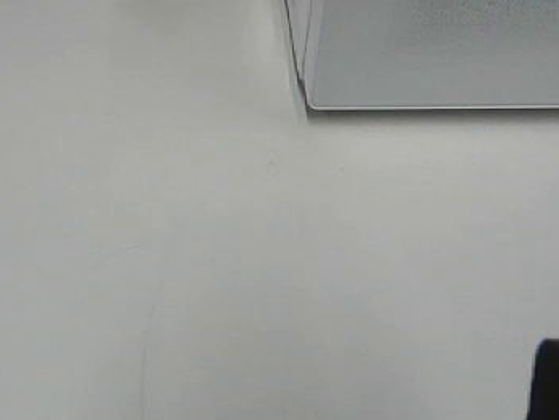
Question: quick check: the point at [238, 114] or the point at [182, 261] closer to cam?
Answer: point at [182, 261]

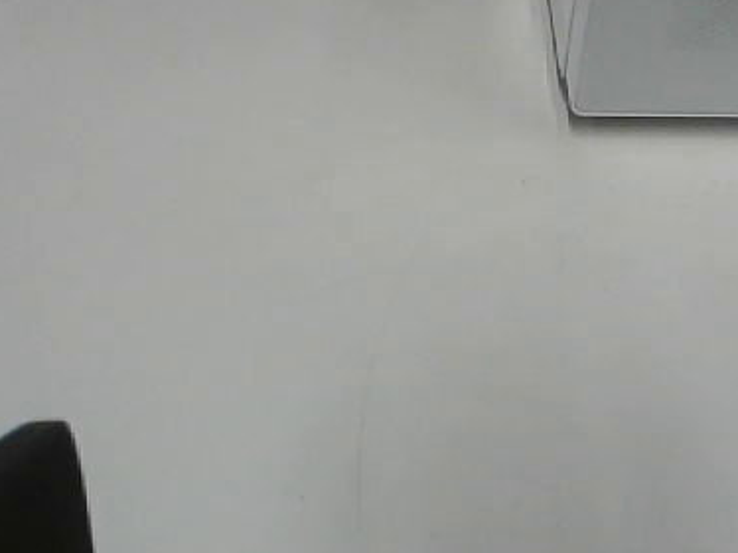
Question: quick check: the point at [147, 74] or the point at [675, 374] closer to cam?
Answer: point at [675, 374]

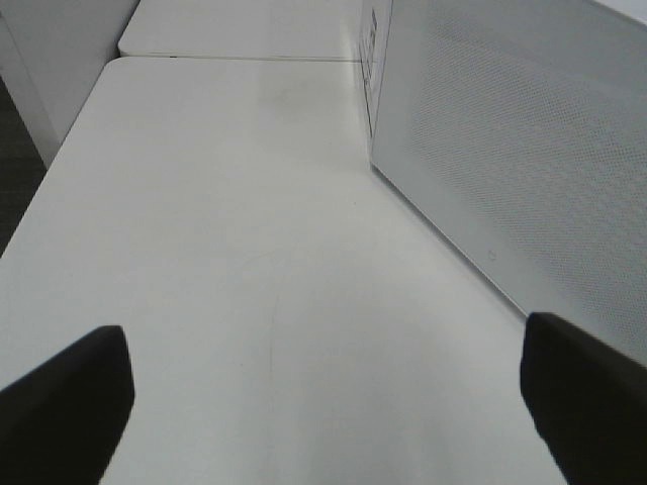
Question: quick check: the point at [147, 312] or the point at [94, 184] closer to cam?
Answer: point at [147, 312]

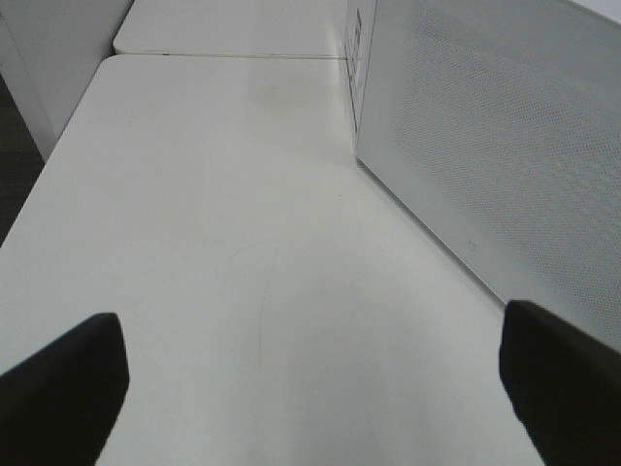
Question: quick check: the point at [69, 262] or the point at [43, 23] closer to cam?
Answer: point at [69, 262]

